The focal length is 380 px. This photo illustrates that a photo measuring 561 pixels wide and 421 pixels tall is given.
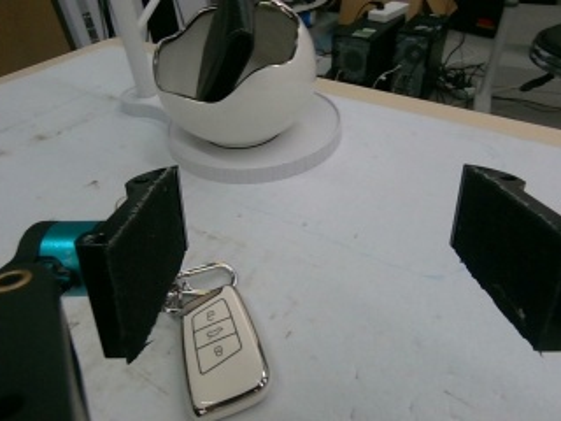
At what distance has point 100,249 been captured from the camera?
0.071 meters

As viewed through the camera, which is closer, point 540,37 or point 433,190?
point 433,190

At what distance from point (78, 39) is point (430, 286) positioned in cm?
210.2

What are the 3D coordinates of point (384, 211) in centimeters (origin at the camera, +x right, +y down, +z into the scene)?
(7.7, 0.1, 28.0)

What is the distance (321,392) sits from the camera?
185mm

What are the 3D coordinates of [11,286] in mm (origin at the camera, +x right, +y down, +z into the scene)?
(-45, 13, 65)

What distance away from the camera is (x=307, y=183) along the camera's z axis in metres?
0.311

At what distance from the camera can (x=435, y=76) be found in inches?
69.68

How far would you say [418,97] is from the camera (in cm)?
166.3

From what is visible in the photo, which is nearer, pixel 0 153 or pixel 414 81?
pixel 0 153

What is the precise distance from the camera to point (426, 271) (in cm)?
23.6

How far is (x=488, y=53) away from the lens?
2.199m

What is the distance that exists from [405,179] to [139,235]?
0.262 m

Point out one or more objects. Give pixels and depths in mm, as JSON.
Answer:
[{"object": "car key fob", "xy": [220, 356], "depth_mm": 188}, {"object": "white egg-shaped bowl", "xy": [242, 85], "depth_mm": 268}]

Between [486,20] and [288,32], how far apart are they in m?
2.679

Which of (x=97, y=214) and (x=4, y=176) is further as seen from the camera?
(x=4, y=176)

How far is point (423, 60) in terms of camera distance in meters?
1.560

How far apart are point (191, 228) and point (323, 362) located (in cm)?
13.5
